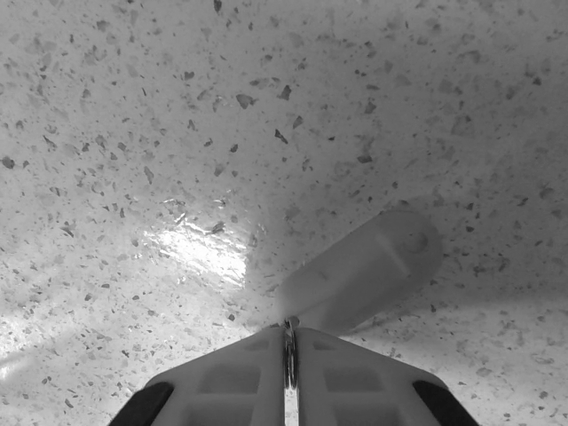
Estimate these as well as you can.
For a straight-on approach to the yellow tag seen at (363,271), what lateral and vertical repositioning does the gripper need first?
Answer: Right 0.7 inches, up 0.8 inches
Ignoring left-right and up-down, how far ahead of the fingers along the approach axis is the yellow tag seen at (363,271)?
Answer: 0.3 inches
